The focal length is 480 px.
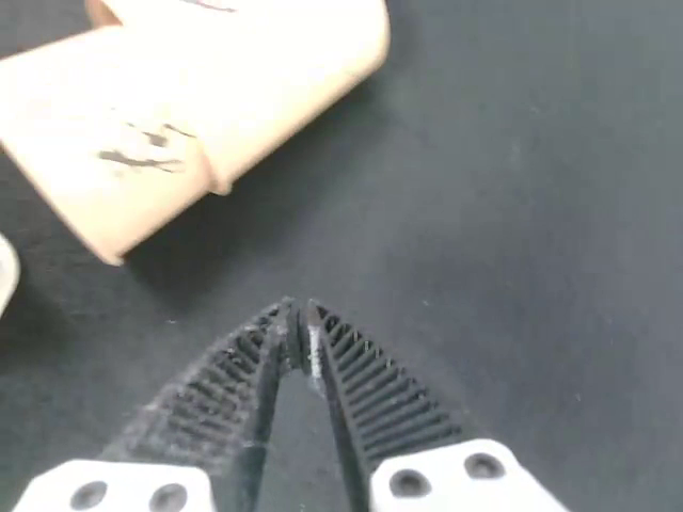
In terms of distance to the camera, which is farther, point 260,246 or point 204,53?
point 260,246

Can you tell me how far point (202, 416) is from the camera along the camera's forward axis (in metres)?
0.09

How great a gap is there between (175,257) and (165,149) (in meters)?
0.07

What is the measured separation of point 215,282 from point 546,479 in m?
0.18

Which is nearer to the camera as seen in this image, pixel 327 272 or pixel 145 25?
pixel 145 25

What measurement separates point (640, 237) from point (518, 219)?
0.07 meters

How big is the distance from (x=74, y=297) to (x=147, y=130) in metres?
0.09

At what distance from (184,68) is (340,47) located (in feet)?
0.20

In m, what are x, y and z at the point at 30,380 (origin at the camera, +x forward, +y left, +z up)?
(0.191, 0.120, -0.052)

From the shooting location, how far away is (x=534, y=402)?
23.4 centimetres

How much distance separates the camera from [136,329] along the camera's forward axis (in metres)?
0.20

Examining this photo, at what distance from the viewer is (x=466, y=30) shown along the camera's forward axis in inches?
8.83

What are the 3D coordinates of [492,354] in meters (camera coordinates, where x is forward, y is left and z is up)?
(0.230, -0.074, -0.050)

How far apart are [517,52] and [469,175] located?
0.06 metres

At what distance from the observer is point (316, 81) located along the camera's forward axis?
175 mm

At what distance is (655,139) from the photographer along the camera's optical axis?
245 mm

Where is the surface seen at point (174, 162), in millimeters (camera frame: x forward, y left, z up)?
(149, 50, 27)

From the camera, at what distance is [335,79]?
0.598ft

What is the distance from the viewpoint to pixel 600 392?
24.0 cm

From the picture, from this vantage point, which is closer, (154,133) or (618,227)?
(154,133)

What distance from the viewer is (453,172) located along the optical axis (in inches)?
8.85
